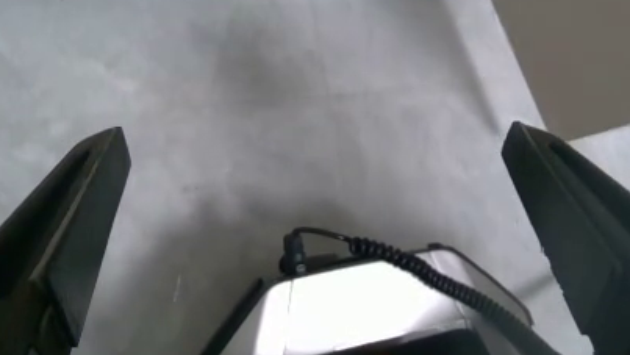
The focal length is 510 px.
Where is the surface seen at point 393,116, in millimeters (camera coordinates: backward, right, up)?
(-896, 133, 107)

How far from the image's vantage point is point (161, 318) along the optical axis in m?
0.742

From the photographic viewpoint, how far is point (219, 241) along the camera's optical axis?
78.0 cm

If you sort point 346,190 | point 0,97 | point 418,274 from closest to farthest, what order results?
point 418,274, point 0,97, point 346,190

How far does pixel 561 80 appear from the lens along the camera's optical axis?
0.783 meters

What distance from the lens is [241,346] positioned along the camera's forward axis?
1.776ft

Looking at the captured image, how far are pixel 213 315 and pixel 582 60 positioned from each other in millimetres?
648

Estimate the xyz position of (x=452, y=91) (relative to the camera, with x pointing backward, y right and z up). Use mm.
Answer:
(-938, 245, 156)

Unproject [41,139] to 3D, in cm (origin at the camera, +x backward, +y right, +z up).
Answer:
(-72.0, -40.1, 5.5)

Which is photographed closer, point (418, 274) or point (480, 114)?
point (418, 274)

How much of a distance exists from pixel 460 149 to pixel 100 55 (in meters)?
0.623

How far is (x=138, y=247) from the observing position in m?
0.745

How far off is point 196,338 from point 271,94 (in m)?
0.397

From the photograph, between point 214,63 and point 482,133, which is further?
point 482,133

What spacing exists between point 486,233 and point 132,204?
59.9 cm

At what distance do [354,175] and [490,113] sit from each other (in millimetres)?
294

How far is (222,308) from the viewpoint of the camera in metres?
0.766

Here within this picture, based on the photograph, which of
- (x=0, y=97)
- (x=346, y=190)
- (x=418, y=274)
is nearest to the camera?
(x=418, y=274)

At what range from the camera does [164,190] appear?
76.6 centimetres

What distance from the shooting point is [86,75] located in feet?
2.455

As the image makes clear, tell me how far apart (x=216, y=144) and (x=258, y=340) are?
0.353m

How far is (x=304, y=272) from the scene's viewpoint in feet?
1.889

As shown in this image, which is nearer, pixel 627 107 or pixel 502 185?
pixel 627 107
